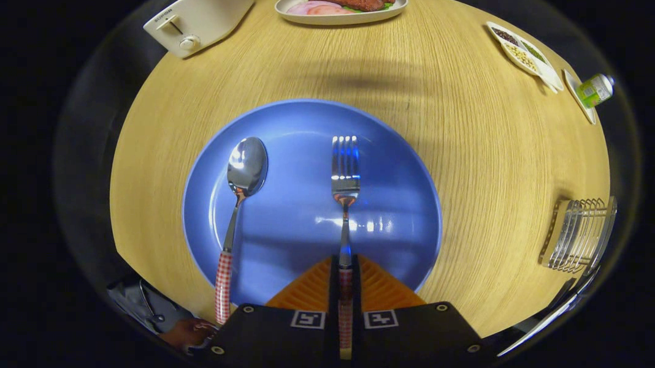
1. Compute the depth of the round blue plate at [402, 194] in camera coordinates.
From the viewpoint of this photo, the round blue plate at [402, 194] is 143 millimeters away.
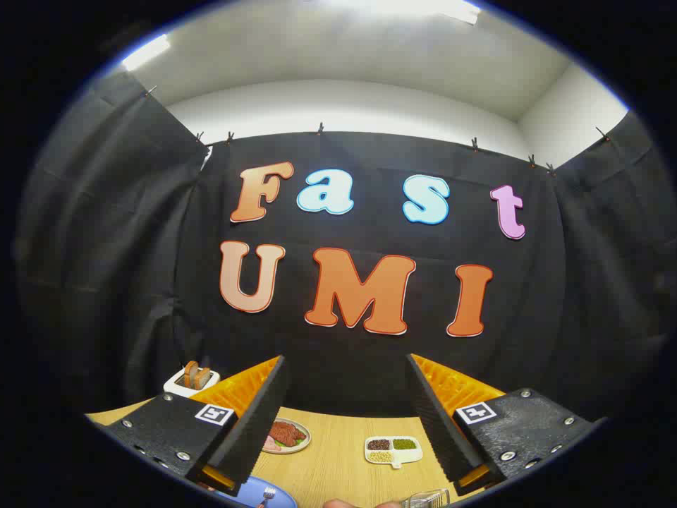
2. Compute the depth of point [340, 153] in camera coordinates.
From the viewpoint of this photo, point [340, 153] is 886 millimeters away.
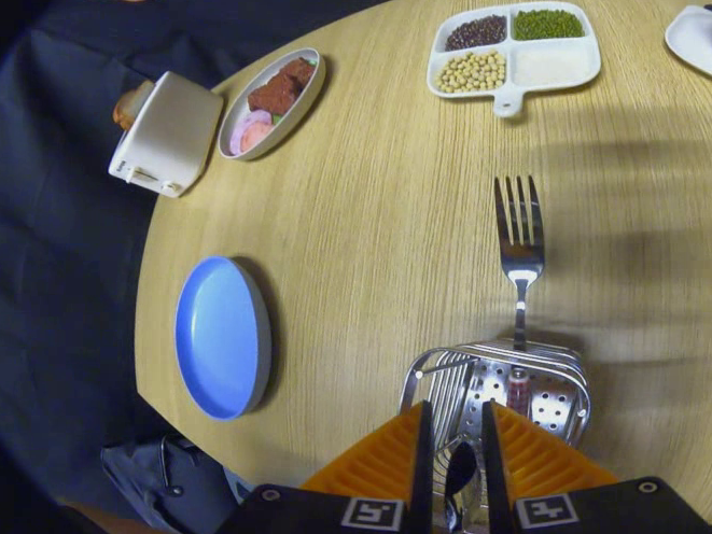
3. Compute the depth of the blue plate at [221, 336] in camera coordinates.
From the viewpoint of this photo, the blue plate at [221, 336] is 395 millimeters away.
